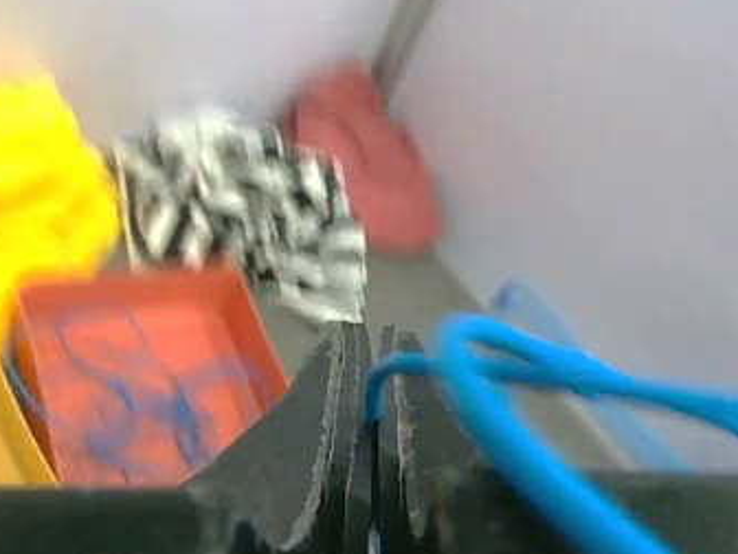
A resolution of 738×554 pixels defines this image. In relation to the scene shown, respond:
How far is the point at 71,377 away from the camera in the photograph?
0.681m

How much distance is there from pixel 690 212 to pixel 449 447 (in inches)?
29.24

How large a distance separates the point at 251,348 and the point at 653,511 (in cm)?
70.8

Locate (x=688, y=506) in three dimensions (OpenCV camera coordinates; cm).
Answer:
(1.3, 0.9, 3.4)

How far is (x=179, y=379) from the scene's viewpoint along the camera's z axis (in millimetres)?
719

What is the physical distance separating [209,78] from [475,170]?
30.4cm

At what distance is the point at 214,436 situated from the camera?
691 millimetres

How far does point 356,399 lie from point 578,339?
0.825 meters

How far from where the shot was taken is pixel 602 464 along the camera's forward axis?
0.836 metres

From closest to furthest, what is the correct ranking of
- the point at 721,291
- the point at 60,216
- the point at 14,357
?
the point at 14,357
the point at 60,216
the point at 721,291

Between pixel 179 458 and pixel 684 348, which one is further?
pixel 684 348

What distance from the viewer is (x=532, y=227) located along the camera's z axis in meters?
0.913

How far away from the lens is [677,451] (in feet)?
2.729

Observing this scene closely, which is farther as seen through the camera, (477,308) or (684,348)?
(477,308)

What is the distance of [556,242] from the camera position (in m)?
0.892

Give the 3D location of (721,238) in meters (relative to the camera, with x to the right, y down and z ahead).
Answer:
(0.313, -0.034, 0.754)

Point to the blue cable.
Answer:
(583, 515)

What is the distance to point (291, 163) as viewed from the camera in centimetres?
81.6
